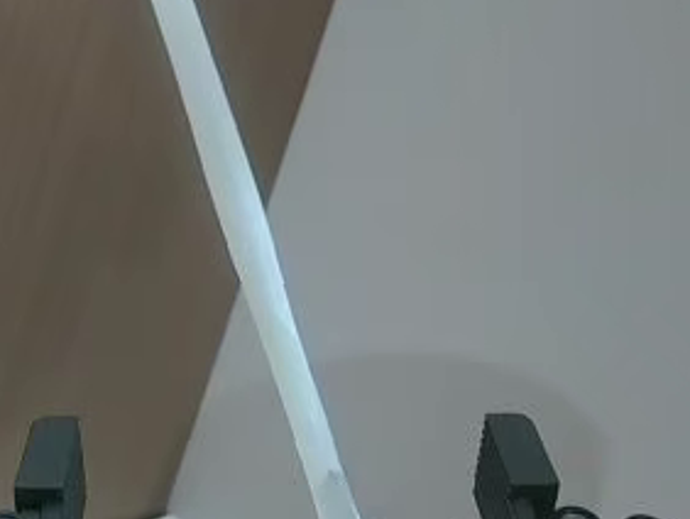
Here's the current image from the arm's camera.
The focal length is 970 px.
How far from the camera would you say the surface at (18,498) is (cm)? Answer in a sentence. The camera is 16.2cm from the surface at (18,498).
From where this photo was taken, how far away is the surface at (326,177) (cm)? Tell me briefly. 82.2cm or so.
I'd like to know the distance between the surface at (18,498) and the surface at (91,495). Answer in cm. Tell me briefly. Just about 61.1cm.
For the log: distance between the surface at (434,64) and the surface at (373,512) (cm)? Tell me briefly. Around 37.0cm.
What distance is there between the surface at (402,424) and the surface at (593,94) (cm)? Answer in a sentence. That's roughly 29.9cm.
